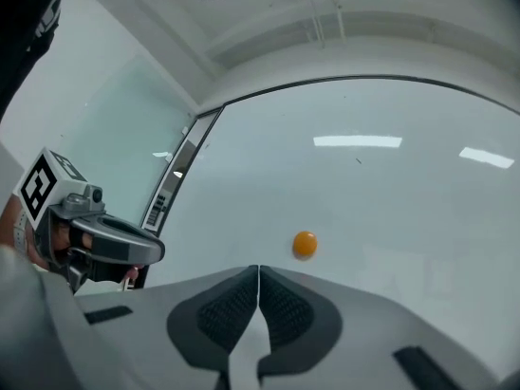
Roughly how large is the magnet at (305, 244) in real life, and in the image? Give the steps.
Actual size ~ 3.1 cm
Edges: (293, 244), (317, 244)
Size in the image = 317 - 293 = 24 px
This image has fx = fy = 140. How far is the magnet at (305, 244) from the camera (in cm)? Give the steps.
Distance = focal length * actual size / size in the image = 140 * 3.1 / 24 = 18.1 cm
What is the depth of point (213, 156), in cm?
35.2
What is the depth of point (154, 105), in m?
1.030
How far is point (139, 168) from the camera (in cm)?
105.6
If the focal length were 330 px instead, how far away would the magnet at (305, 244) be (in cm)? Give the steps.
Distance = focal length * actual size / size in the image = 330 * 3.1 / 24 = 42.6 cm
